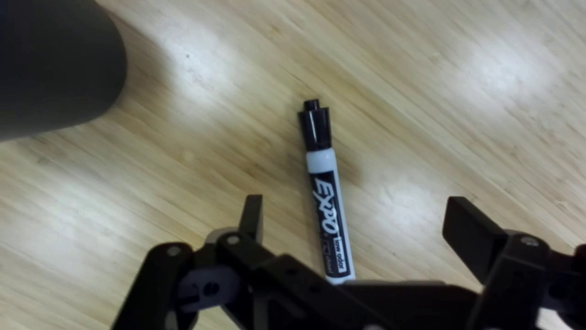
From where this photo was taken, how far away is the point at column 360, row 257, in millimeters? 217 millimeters
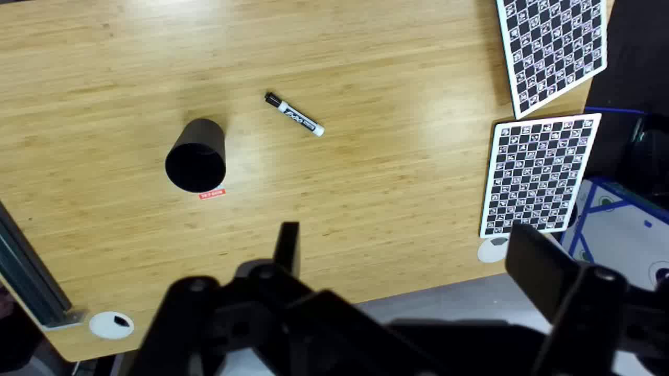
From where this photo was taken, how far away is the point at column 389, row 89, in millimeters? 691 millimeters
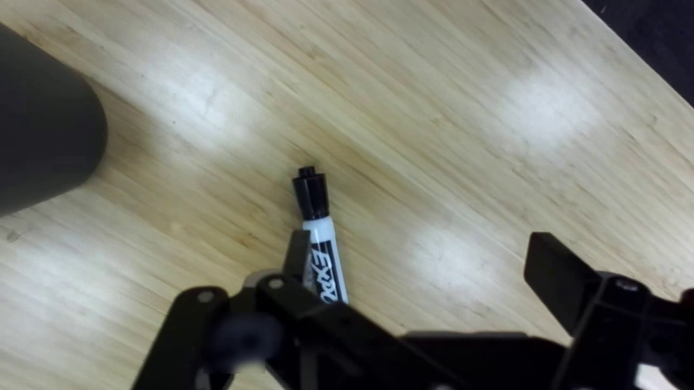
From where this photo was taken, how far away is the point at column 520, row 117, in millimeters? 240 millimeters
